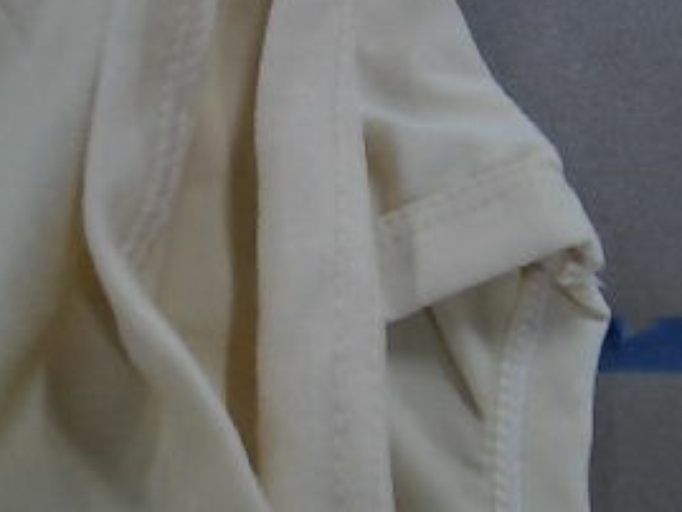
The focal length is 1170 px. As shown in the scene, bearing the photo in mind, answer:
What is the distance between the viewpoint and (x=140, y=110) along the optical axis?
197 millimetres

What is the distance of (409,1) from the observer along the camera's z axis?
21.7 centimetres

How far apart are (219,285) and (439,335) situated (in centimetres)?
3.9

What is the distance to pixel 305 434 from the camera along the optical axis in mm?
175

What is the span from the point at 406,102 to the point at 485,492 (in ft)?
0.226

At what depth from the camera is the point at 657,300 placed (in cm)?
20.8

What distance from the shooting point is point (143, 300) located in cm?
18.2

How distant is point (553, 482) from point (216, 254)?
0.068 metres

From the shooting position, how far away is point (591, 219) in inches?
8.38

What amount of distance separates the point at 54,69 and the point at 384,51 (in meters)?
0.057

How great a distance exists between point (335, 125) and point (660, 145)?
0.207ft

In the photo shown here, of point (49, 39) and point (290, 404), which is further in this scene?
point (49, 39)

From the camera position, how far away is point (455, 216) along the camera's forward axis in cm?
19.7

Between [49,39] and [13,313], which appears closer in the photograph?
[13,313]

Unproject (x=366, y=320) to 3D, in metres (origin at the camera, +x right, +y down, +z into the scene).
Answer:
(0.004, 0.010, 0.183)

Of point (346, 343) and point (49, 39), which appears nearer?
point (346, 343)

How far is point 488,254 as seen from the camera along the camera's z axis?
0.194 metres

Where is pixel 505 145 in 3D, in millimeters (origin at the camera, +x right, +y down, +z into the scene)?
(28, -19, 203)

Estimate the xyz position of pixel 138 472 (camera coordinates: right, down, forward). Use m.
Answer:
(-0.032, 0.034, 0.181)

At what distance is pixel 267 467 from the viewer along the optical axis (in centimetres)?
17.5

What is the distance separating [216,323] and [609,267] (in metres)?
0.071
